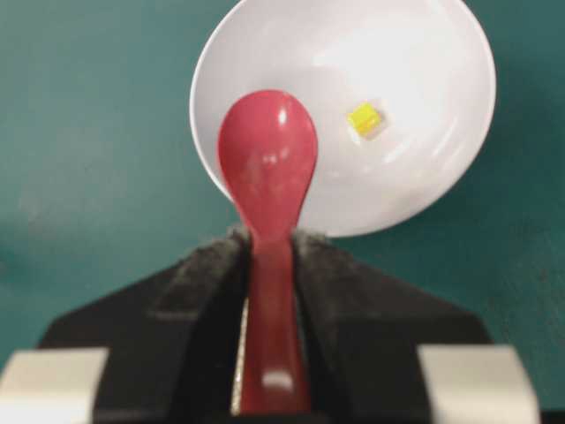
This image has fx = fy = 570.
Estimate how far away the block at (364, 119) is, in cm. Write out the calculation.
True size ≈ 1.6 cm
Endpoints: (356, 109), (374, 130)
Size in the image = √((374 − 356)² + (130 − 109)²) = 28 px
Depth = focal length × true size / size in the image = 570 × 1.6 / 28 = 32.6 cm
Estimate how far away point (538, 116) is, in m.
0.325
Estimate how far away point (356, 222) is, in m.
0.283
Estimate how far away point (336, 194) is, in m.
0.317
